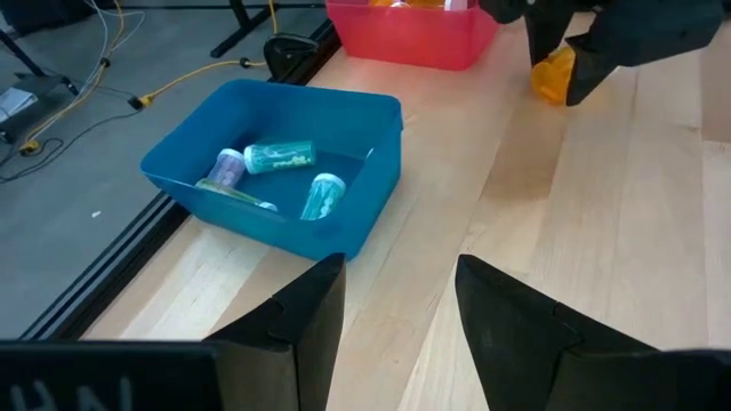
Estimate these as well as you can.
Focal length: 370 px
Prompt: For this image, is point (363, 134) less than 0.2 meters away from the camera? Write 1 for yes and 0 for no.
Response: 0

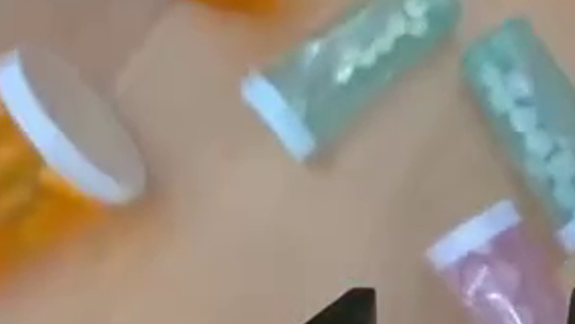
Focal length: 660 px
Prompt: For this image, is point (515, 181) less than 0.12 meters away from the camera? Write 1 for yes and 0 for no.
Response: 0

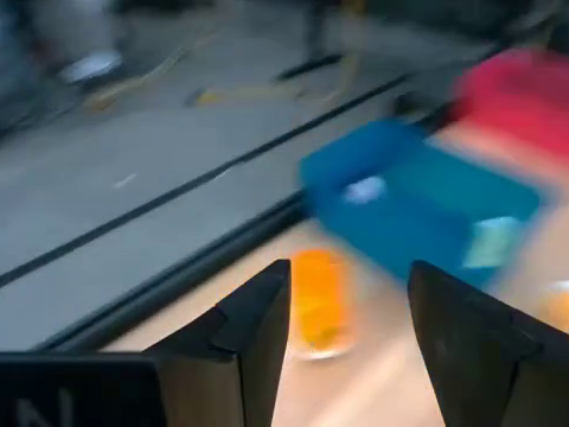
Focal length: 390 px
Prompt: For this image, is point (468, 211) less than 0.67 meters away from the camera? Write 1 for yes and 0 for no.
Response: 1

